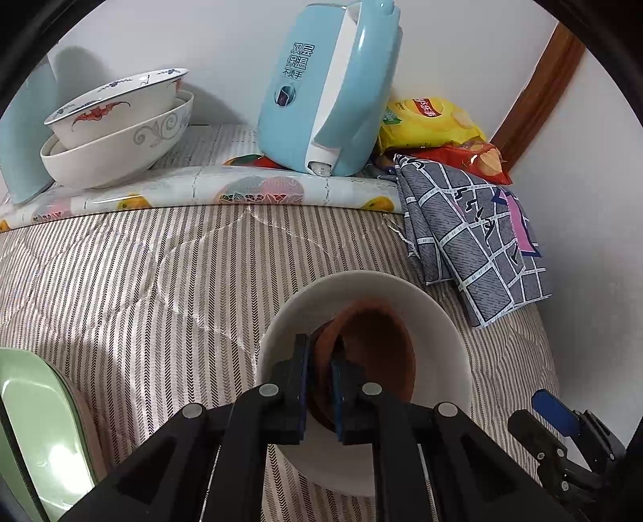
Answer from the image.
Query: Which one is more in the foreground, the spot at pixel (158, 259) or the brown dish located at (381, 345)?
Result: The nearer one is the brown dish located at (381, 345).
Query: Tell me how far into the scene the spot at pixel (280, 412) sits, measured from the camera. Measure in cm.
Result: Maybe 7.1 cm.
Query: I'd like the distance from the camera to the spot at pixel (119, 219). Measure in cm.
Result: It's 17.5 cm away.
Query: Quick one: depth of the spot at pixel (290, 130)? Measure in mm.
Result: Depth: 215 mm.
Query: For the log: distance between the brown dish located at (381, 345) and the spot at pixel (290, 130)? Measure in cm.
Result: They're about 21.4 cm apart.
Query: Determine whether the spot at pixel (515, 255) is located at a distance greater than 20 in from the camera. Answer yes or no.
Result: No.
